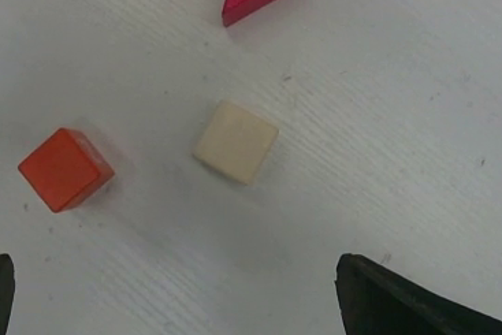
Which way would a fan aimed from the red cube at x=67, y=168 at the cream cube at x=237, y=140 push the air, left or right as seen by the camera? Right.
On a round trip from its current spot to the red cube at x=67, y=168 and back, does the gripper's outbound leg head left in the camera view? Yes.
